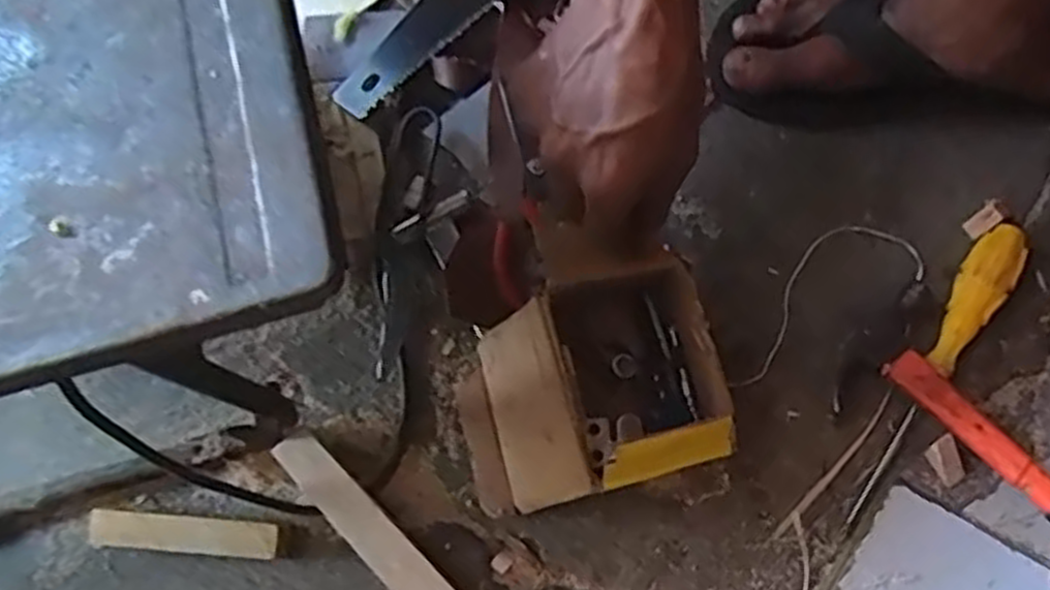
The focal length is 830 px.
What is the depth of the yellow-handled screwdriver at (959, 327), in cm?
51.1
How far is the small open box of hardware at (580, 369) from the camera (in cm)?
47.9
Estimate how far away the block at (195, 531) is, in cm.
49.7
